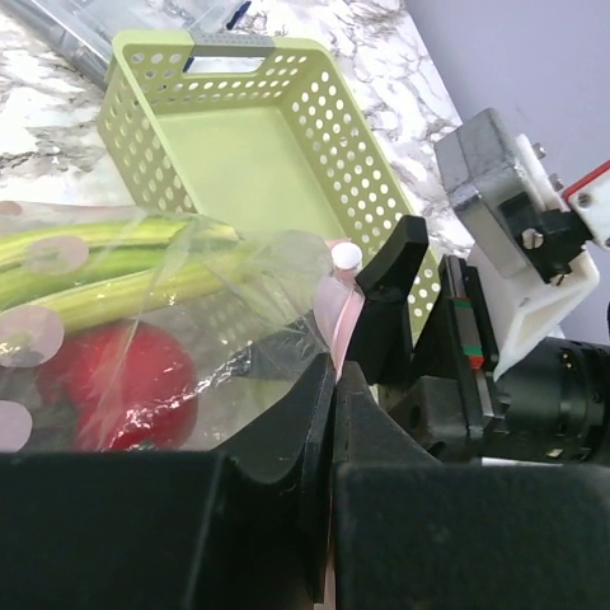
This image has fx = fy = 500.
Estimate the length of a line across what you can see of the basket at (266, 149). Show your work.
Actual size: about 23.4 cm
Edge pixels: (105, 94), (387, 163)
Size in pixels = sqrt((387 - 105)^2 + (163 - 94)^2) = 290 px
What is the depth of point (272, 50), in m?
0.413
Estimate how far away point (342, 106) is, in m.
0.461
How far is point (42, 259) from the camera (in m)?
0.189
